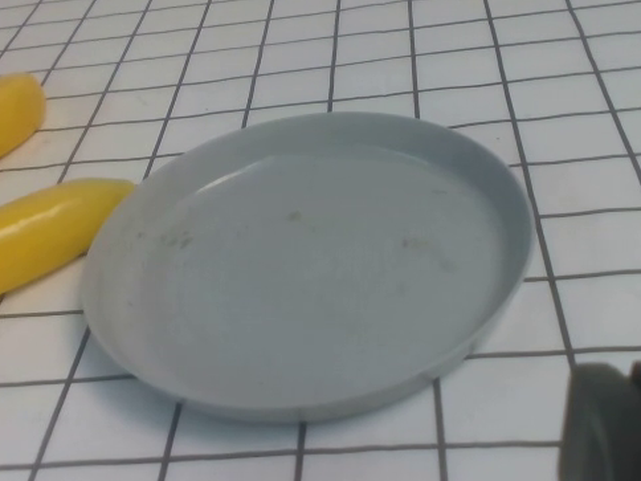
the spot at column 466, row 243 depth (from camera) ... 0.351 metres
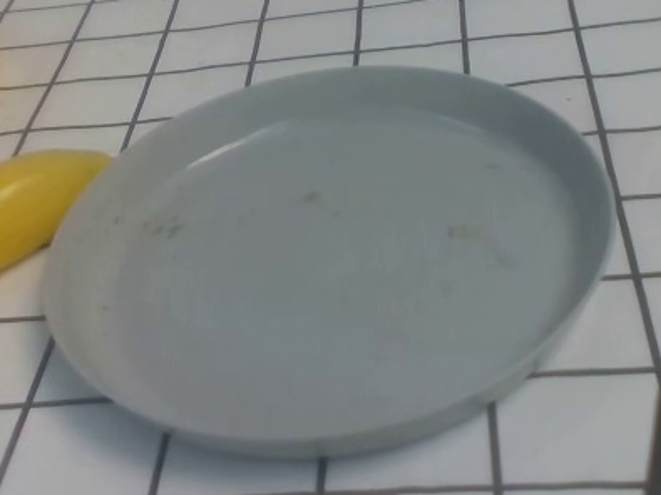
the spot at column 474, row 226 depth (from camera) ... 0.358 metres
